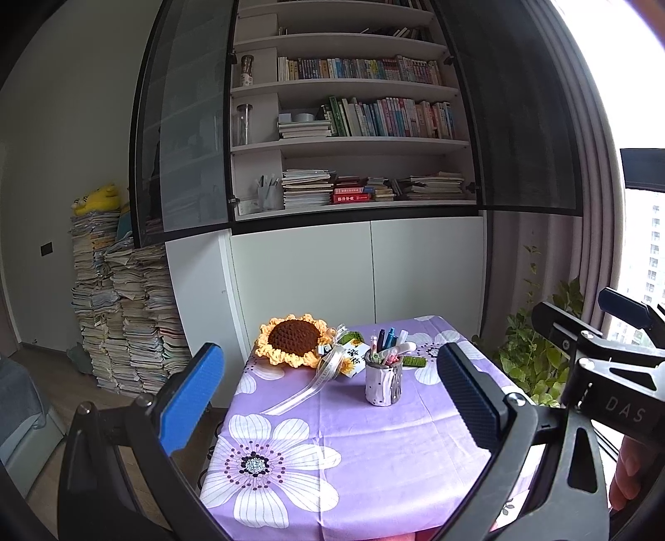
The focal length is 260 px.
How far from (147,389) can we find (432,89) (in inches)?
81.95

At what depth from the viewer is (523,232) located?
80.0 centimetres

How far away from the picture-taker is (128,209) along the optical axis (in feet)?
3.44

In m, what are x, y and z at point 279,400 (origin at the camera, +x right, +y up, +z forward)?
(-0.111, -0.262, 0.467)

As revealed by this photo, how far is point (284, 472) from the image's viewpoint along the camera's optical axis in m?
0.29

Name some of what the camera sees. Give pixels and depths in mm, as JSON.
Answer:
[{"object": "patterned pen cup", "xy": [384, 381], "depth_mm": 414}, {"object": "small card", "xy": [355, 358], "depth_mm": 559}, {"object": "crocheted sunflower", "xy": [294, 339], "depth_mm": 592}, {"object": "bookcase", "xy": [353, 124], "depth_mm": 975}, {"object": "ribbon", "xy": [309, 387], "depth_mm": 504}, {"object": "purple floral tablecloth", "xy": [374, 441], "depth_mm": 345}]

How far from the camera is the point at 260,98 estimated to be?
0.84 m

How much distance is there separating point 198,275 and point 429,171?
1.20 meters

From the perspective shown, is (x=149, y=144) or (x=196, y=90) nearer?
(x=149, y=144)

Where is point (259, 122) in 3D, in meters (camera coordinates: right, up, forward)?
(-0.301, 0.600, 0.868)

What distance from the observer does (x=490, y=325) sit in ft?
3.49

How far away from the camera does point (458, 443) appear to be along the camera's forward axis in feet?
1.00

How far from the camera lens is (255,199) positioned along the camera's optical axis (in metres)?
0.94

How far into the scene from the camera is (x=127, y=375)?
995 mm

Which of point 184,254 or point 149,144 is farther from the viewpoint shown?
point 184,254

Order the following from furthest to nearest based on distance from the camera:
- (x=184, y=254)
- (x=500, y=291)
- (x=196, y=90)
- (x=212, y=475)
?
(x=500, y=291) → (x=184, y=254) → (x=196, y=90) → (x=212, y=475)

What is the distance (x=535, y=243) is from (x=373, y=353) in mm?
801

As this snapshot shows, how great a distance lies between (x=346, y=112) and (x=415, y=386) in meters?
1.06
